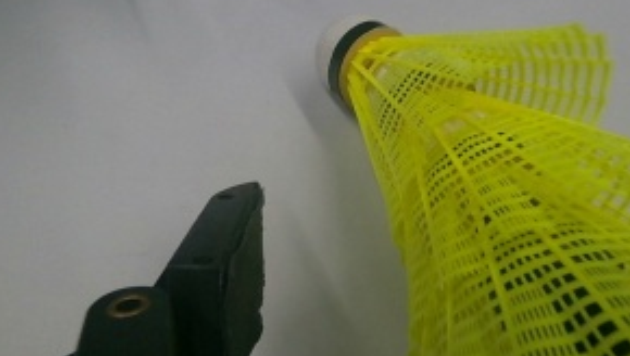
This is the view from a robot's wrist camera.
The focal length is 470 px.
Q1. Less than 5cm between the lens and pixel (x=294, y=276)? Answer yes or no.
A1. no

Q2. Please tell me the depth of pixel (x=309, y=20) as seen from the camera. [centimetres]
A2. 18.5cm

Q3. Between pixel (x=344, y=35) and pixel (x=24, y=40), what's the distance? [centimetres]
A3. 12.0cm

